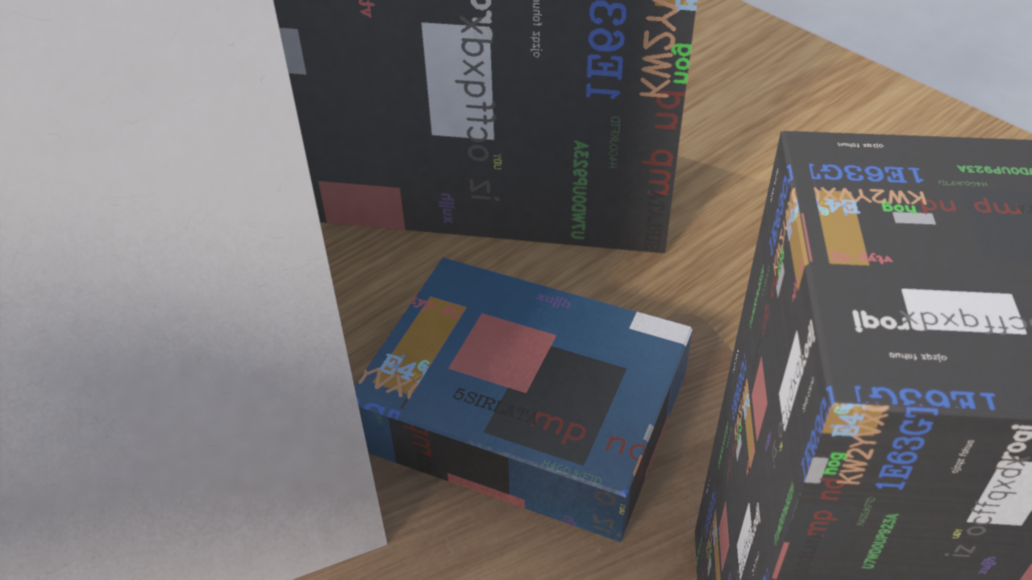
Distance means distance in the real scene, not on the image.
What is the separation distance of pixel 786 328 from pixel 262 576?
0.176m

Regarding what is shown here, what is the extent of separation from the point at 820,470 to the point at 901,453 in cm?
1.2

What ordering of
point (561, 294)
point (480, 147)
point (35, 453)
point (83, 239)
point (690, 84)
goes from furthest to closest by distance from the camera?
point (690, 84) > point (480, 147) > point (561, 294) > point (35, 453) > point (83, 239)

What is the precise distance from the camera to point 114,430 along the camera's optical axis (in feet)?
0.714

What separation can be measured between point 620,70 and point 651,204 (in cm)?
5.9

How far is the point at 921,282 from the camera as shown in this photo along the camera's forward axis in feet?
0.519

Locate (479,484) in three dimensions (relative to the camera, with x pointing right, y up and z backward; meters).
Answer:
(-0.011, -0.060, -0.300)

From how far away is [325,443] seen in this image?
25.0 centimetres

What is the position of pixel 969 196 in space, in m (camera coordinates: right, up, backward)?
(0.081, 0.017, -0.173)

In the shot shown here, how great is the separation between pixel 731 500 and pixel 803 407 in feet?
0.244

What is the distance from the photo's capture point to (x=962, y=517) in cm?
15.8

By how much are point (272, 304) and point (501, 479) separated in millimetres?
110

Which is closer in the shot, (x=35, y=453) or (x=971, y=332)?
(x=971, y=332)

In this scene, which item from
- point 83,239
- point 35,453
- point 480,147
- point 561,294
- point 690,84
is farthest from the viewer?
point 690,84

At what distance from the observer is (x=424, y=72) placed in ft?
1.108

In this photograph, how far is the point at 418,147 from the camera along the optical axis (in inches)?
14.23

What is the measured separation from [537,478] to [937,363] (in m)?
0.156

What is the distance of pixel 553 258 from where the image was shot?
38.1 centimetres

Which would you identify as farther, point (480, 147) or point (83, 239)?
point (480, 147)

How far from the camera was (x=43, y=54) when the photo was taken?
157mm

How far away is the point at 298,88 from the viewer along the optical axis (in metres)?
0.351

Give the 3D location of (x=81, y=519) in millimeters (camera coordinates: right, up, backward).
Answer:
(-104, -55, -233)

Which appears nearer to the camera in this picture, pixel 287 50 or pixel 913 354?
pixel 913 354
